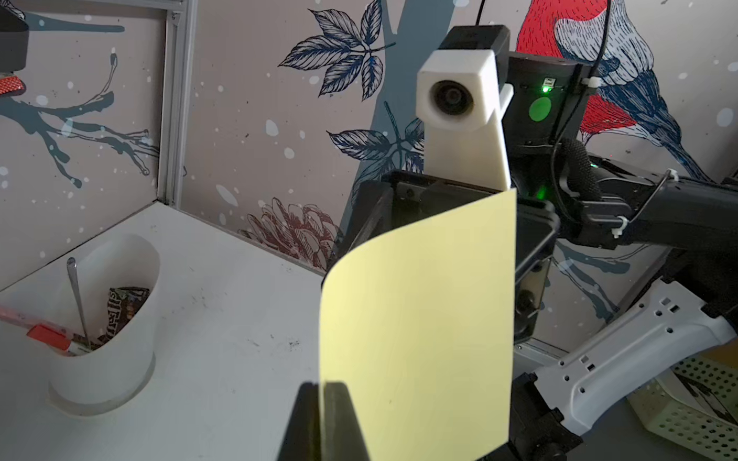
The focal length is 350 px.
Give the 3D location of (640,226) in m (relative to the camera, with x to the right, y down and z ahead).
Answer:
(0.209, -0.005, 0.303)

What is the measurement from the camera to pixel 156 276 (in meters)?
0.40

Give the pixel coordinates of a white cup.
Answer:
[111, 325]

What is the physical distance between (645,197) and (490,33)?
7.96 inches

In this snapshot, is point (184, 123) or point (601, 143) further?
point (184, 123)

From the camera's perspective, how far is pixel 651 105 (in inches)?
24.22

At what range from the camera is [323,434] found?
0.256 feet

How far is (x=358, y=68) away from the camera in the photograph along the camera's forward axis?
648mm

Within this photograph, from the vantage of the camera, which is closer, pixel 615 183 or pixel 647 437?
pixel 615 183

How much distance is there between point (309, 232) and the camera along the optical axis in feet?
2.70

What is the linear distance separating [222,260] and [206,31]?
0.44 m

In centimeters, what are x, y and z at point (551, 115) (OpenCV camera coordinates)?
(12.6, -7.7, 25.7)

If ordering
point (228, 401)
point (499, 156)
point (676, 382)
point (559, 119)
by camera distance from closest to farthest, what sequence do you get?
point (499, 156) → point (559, 119) → point (228, 401) → point (676, 382)

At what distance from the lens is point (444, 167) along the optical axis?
0.23m

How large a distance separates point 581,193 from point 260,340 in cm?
49.6

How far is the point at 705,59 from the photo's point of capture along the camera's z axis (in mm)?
578

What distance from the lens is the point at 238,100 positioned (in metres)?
0.71

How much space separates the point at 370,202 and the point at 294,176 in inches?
23.17
